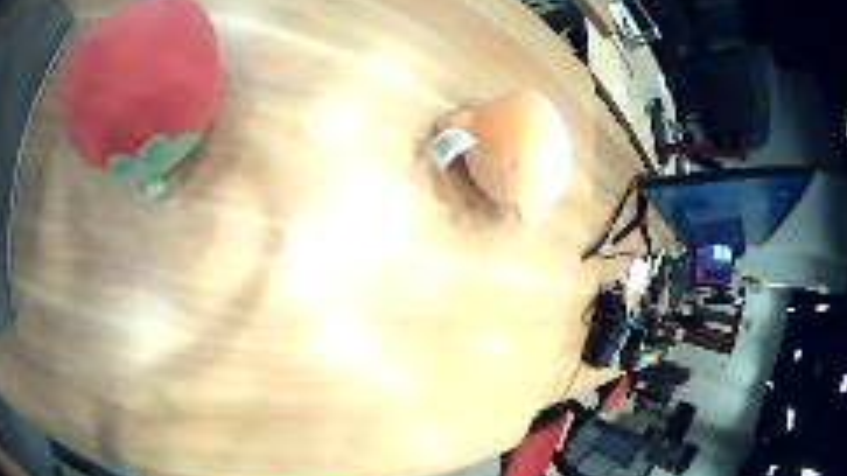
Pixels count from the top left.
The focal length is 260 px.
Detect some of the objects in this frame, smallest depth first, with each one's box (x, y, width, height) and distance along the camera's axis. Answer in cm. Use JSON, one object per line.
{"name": "orange plush toy", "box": [434, 91, 140, 133], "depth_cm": 19.2}
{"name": "red chair", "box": [602, 374, 32, 39], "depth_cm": 138.0}

